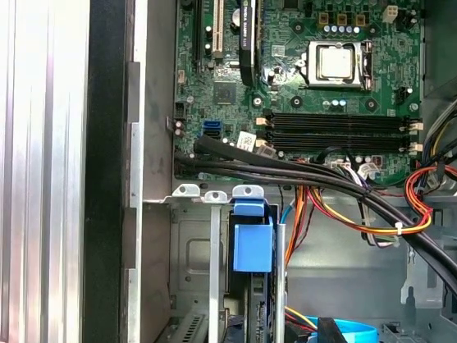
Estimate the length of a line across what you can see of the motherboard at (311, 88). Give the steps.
Actual span: about 24.4 cm
Edge pixels: (176, 85), (419, 92)
Apparent span = sqrt((419 - 176)^2 + (92 - 85)^2) = 243 px
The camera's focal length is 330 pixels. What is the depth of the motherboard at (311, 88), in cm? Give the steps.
Depth = focal length * actual span / apparent span = 330 * 24.4 / 243 = 33.1 cm
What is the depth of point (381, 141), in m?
0.317
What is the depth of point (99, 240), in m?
0.160
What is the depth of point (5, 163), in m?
0.330
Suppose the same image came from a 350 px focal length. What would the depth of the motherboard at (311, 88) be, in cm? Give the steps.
Depth = focal length * actual span / apparent span = 350 * 24.4 / 243 = 35.1 cm
